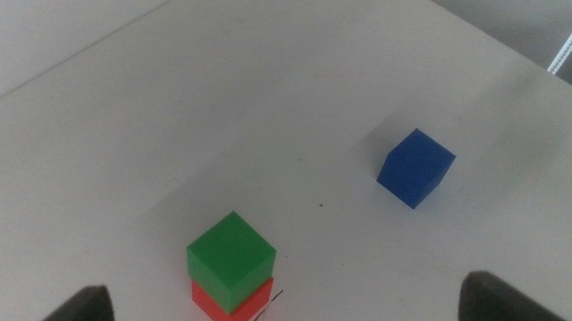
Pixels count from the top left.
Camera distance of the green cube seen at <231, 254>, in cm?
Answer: about 42.3 centimetres
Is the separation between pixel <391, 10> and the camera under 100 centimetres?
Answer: yes
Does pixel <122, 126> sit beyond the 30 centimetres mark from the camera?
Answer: yes
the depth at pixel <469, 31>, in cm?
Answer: about 78.8 centimetres
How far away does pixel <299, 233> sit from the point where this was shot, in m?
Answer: about 0.574 metres
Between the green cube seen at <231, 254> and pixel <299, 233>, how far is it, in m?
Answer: about 0.160 metres
